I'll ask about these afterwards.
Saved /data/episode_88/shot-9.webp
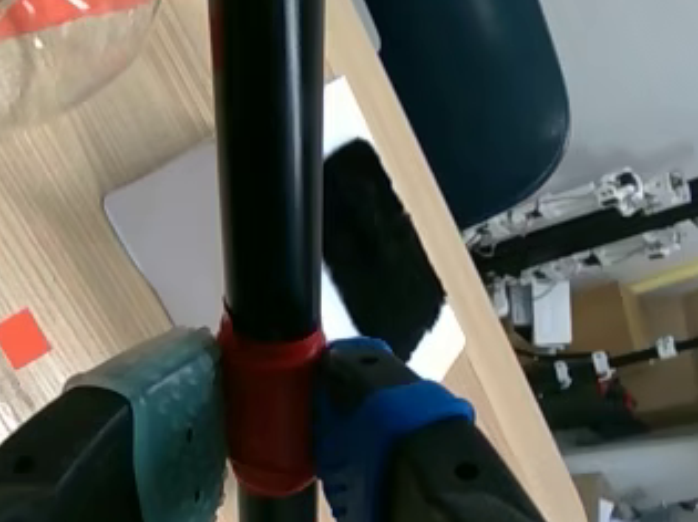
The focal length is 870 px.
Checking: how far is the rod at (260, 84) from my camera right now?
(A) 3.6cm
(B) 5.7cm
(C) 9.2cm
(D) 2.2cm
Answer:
(C) 9.2cm
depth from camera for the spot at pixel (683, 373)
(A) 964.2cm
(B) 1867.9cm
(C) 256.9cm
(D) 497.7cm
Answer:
(C) 256.9cm
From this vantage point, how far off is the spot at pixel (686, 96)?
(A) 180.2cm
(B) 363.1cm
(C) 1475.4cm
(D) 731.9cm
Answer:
(A) 180.2cm
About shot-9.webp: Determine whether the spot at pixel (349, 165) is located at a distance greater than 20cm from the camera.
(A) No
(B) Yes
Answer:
(B) Yes
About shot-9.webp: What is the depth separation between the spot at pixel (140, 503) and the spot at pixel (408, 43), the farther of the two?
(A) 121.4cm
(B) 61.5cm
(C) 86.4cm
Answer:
(B) 61.5cm
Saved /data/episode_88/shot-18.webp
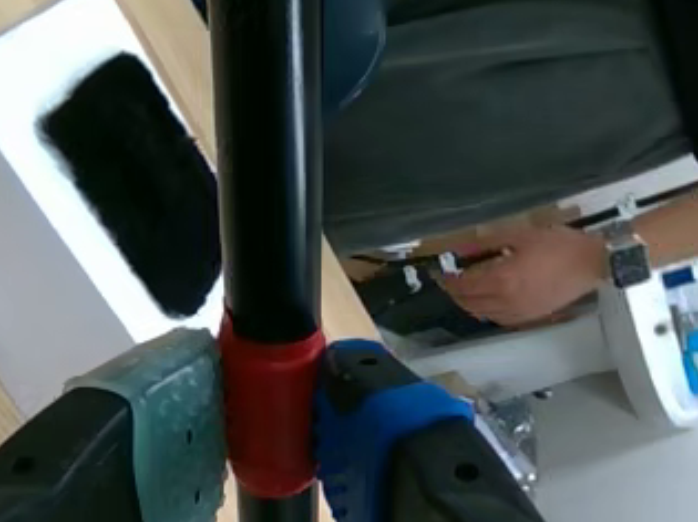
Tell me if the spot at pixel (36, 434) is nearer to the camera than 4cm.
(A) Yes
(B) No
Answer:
(B) No
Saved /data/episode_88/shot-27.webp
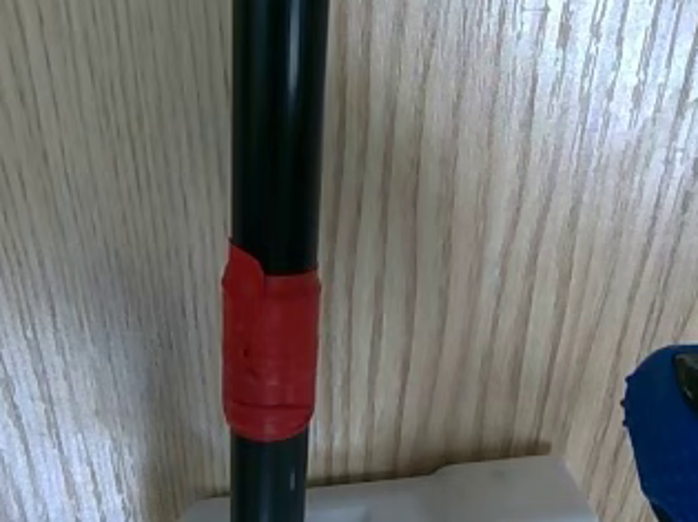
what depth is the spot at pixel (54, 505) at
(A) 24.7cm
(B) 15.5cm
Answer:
(B) 15.5cm
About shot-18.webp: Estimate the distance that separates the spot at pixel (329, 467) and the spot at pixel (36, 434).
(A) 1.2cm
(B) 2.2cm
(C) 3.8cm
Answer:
(C) 3.8cm
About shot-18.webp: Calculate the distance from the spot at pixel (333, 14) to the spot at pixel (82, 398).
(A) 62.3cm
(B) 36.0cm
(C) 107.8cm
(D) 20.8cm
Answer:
(A) 62.3cm
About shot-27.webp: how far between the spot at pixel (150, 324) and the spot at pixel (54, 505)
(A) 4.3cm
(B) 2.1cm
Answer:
(A) 4.3cm
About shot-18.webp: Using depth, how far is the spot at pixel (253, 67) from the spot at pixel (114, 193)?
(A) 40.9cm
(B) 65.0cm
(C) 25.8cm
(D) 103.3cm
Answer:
(C) 25.8cm
